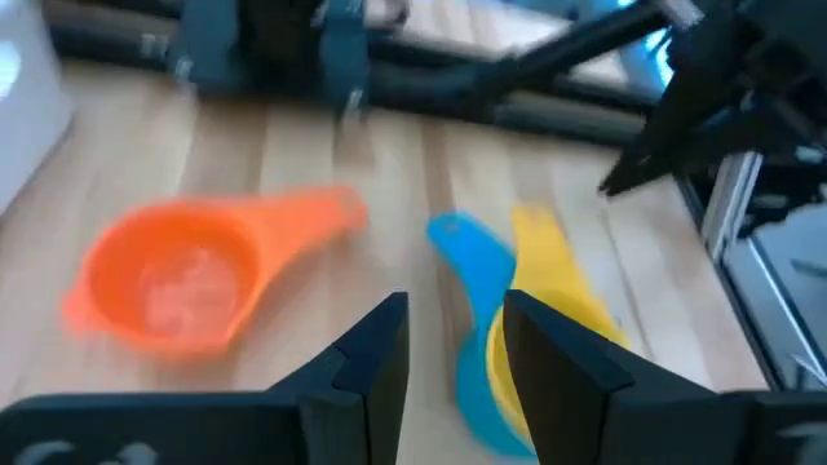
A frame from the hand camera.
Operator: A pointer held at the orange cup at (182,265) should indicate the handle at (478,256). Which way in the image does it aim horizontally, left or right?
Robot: right
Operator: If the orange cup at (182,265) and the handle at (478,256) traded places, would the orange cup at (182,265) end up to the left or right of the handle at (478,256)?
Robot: right
